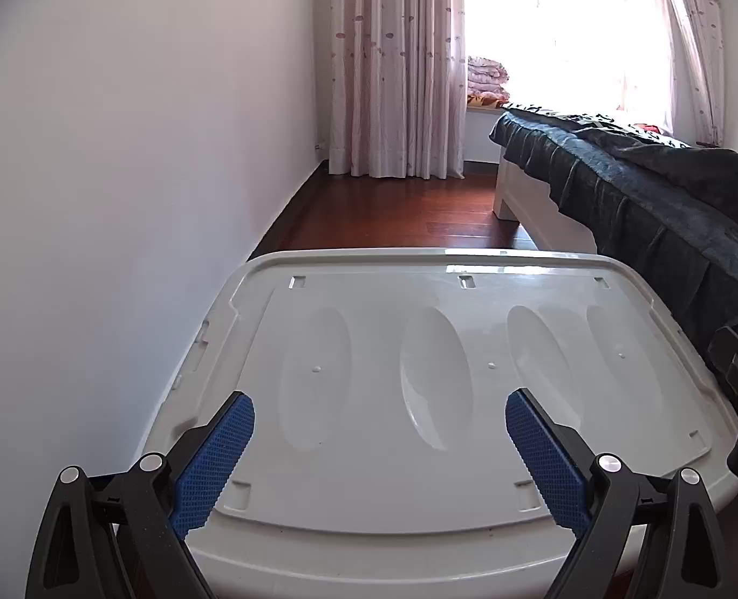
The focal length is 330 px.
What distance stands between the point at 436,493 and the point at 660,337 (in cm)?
37.6

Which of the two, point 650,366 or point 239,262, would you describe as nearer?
point 650,366

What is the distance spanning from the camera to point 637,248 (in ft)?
1.459

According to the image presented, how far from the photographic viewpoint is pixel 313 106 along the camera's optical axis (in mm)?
1645

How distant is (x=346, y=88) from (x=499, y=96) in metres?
0.951

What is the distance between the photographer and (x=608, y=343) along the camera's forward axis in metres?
0.326

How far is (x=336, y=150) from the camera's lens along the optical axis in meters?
1.836

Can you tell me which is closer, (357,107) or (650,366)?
(650,366)

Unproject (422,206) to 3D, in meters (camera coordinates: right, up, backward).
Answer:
(0.261, 0.460, -1.575)

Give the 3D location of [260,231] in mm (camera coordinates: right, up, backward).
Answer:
(-387, 244, -1121)

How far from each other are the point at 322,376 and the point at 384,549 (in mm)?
174

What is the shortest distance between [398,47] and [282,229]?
1197 mm

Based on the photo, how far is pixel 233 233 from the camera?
921mm

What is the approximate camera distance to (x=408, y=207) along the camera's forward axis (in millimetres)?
1560

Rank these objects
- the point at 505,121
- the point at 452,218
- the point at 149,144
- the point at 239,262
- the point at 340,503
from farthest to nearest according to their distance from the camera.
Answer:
1. the point at 452,218
2. the point at 505,121
3. the point at 239,262
4. the point at 149,144
5. the point at 340,503

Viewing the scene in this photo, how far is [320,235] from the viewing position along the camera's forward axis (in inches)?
54.02

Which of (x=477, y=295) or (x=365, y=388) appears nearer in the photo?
(x=365, y=388)

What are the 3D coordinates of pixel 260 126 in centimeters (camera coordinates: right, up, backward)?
(-39.1, 61.8, -102.7)

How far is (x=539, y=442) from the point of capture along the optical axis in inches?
3.11

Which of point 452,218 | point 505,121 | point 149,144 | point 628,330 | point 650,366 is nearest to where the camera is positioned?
point 650,366

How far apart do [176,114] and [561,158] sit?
3.080 ft

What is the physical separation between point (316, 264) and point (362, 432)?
27.4 centimetres

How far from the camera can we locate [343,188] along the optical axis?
5.940 ft
